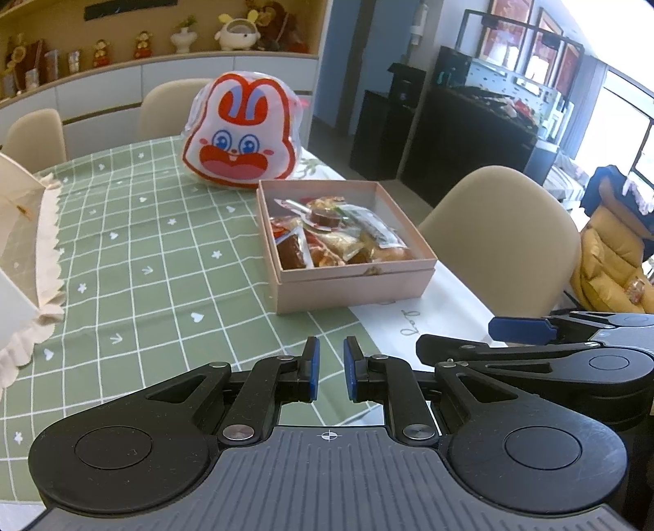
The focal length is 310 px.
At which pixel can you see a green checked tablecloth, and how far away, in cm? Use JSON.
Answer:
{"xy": [155, 253], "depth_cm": 37.9}

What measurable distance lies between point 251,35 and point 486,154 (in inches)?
62.96

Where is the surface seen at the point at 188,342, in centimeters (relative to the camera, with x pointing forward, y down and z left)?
(29.5, 7.7, 14.8)

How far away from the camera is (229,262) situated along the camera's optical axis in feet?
1.29

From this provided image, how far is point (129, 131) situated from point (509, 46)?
10.508 ft

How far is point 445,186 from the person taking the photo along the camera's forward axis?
84.87 inches

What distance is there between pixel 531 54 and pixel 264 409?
373.2cm

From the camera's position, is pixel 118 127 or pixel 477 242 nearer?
pixel 477 242

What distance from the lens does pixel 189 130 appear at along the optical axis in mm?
466

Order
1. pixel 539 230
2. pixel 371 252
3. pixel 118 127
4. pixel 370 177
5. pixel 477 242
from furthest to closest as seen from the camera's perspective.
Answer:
pixel 370 177 → pixel 118 127 → pixel 477 242 → pixel 539 230 → pixel 371 252

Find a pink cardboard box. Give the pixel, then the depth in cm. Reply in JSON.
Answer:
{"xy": [355, 282], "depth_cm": 34.5}

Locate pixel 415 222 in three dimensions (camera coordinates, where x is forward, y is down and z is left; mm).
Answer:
(2096, -334, -623)

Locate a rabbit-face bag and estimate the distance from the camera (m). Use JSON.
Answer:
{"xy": [241, 130], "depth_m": 0.455}

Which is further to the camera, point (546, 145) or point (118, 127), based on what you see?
point (546, 145)

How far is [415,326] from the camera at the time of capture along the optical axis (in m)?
0.37

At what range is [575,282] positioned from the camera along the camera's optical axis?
4.105ft

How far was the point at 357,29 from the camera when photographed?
2407mm

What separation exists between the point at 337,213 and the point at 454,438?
1.216 ft

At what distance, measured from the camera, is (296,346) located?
1.036 ft

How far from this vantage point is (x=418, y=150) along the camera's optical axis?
2278mm
